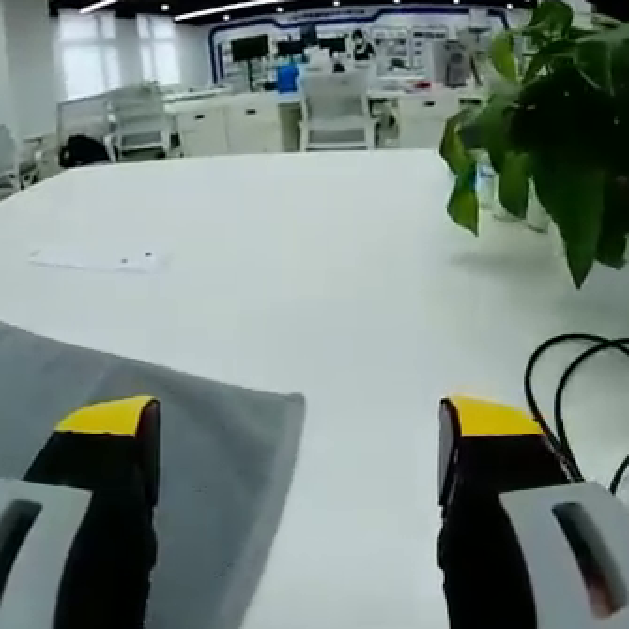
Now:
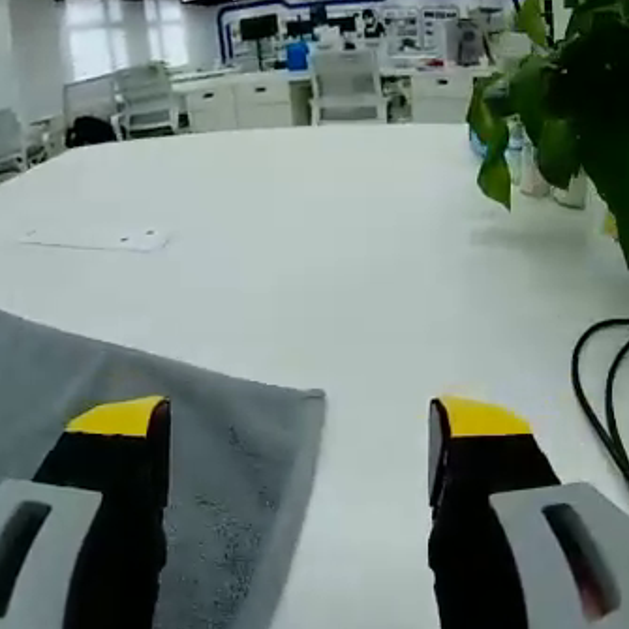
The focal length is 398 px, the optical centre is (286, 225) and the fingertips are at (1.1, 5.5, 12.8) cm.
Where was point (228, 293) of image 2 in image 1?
[220, 312]
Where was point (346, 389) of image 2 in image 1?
[325, 394]
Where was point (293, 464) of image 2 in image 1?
[274, 461]
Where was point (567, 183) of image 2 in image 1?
[524, 212]
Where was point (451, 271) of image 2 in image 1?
[423, 291]
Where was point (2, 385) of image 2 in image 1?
[17, 394]
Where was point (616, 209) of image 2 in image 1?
[567, 236]
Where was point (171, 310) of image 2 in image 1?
[170, 327]
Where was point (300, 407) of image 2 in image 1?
[281, 409]
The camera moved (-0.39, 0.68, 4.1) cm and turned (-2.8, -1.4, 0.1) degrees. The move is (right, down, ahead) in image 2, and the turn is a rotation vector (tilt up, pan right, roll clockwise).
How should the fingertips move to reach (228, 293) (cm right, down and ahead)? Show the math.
Match in image 1: (220, 312)
Lens distortion: small
With the camera's turn undone = (220, 312) rotated by (2.8, 1.4, -0.1) degrees = (231, 292)
Disparity in x = 231 − 228 = 3 px, too small to triangulate
Depth ≈ 33.7 cm
Right of the camera ≈ -5.0 cm
Down from the camera ≈ 5.9 cm
From the fingertips = (right, down, depth) − fingertips = (-5.0, 5.9, 33.7) − (1.1, 5.5, 12.8) = (-6.1, 0.4, 20.9) cm
Between the fingers? no
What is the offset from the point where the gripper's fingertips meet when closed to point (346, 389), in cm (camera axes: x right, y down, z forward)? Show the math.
Match in image 1: (325, 394)
Lens distortion: too large to triangulate
Depth ≈ 22.7 cm
Right of the camera ≈ 3.7 cm
Down from the camera ≈ 10.1 cm
From the fingertips = (right, down, depth) − fingertips = (3.7, 10.1, 22.7) − (1.1, 5.5, 12.8) = (2.6, 4.6, 9.9) cm
Between the fingers? no
